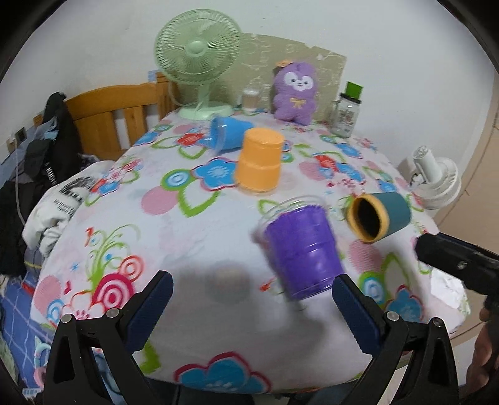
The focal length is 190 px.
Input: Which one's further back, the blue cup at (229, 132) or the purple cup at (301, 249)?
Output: blue cup
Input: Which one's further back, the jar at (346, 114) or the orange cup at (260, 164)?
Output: jar
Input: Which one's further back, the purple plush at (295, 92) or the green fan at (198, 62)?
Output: purple plush
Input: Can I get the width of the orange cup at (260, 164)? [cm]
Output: 5.9
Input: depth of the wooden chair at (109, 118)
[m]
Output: 0.550
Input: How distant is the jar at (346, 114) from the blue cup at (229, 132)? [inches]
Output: 15.6
